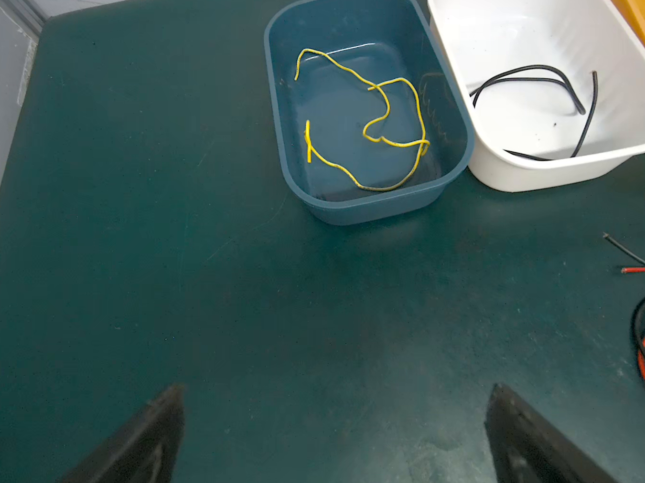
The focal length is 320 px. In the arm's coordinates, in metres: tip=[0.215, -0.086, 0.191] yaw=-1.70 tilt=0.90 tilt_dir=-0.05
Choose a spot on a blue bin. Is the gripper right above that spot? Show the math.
Blue bin: pixel (364, 24)
Going straight down, the gripper lands at: (351, 392)
Offset right in the picture: about 0.030 m
Offset up in the picture: about 0.366 m
Picture right, in the arm's axes = (cos(yaw), sin(yaw)) = (cos(-1.70), sin(-1.70)) = (-0.129, -0.992)
Picture up, in the arm's axes = (-sin(yaw), cos(yaw)) = (0.992, -0.129)
Move = offset right * picture right + offset up * picture up = 0.030 * (-0.129, -0.992) + 0.366 * (0.992, -0.129) = (0.359, -0.077) m
Goal = tip + move = (0.215, -0.086) + (0.359, -0.077) = (0.574, -0.163) m
Length of the move = sqrt(0.359^2 + (-0.077)^2) = 0.367 m
Lined up (within 0.02 m)? 0.367 >= 0.02, so no
